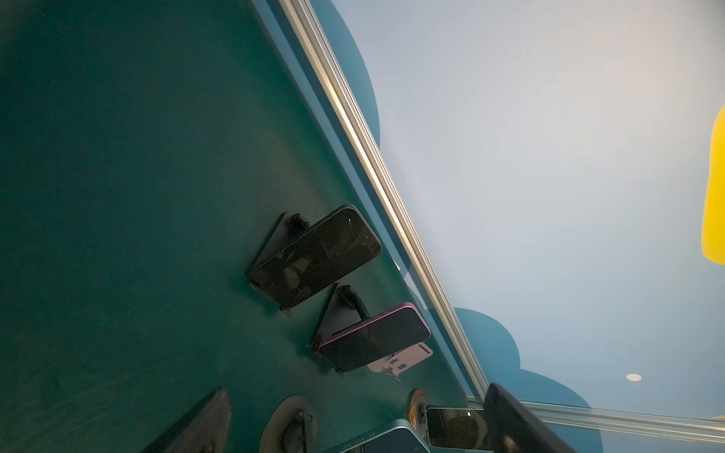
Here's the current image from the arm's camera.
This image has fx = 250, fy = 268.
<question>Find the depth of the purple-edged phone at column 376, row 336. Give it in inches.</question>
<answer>13.1 inches</answer>
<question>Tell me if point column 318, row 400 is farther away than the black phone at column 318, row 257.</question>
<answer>Yes</answer>
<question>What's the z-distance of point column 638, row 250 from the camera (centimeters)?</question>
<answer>41.5 centimeters</answer>
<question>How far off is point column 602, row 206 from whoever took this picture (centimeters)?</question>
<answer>40.0 centimeters</answer>
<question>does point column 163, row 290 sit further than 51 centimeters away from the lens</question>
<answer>No</answer>
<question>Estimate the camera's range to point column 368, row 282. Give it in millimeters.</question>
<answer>506 millimeters</answer>
